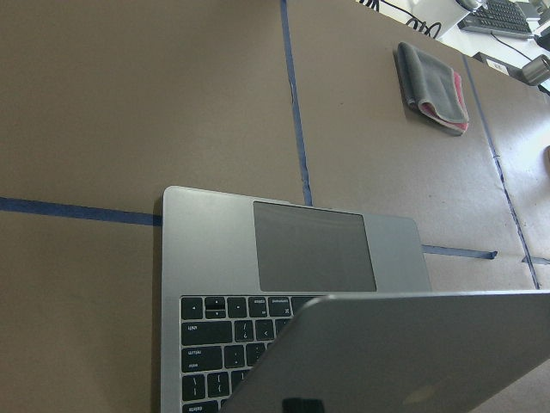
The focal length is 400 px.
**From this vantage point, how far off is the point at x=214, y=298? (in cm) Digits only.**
32

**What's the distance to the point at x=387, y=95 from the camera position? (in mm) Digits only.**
572

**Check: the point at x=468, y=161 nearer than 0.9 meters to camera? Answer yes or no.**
Yes

